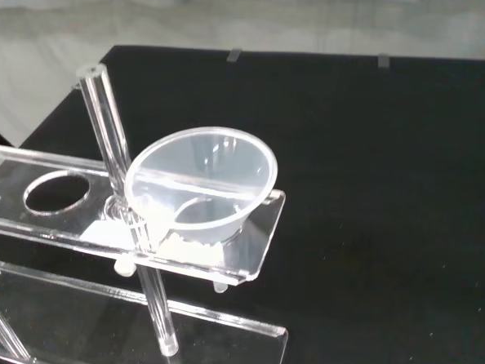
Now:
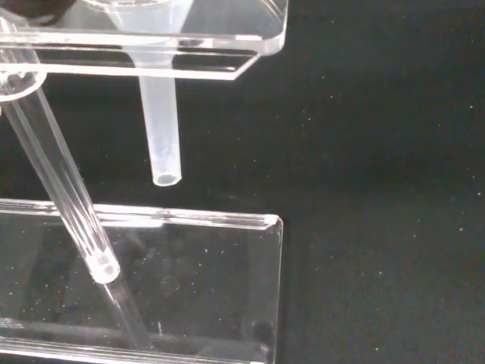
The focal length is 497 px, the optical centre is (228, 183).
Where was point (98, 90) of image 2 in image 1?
hidden
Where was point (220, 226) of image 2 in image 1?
[247, 329]
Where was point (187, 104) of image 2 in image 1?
hidden
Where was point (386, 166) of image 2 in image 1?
[370, 304]
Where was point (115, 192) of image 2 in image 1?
[183, 293]
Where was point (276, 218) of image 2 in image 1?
[284, 330]
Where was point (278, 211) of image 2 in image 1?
[287, 325]
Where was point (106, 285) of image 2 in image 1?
[168, 357]
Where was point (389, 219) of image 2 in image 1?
[362, 344]
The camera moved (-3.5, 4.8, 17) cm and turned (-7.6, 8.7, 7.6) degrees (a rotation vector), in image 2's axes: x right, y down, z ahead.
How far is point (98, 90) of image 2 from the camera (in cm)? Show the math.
Same point in image 1: hidden, so can't triangulate
Depth by eye ~ 40.6 cm
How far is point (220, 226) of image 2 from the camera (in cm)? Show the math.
Same point in image 1: (247, 329)
Lens distortion: small
Without the rotation = (247, 329) rotated by (7.6, -8.7, -7.6) degrees = (186, 261)
Disparity in y = 261 - 226 = 35 px
Pixels from centre = 261 - 183 = 78 px
Depth = (focal length * move down - pixels from centre * move ahead) / disparity = (497 * 4.8 - 78 * 17) / 35 = (2385.6 - 1326) / 35 = 1059.6 / 35 = 30.3 cm
